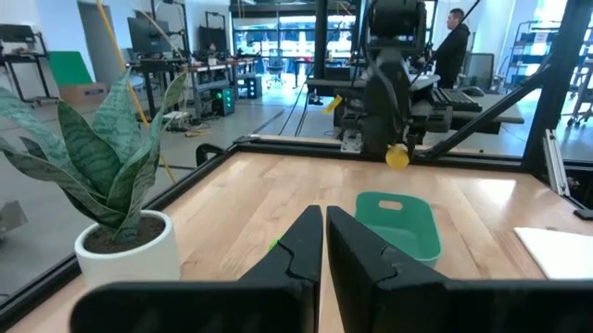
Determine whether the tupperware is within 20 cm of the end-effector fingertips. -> nope
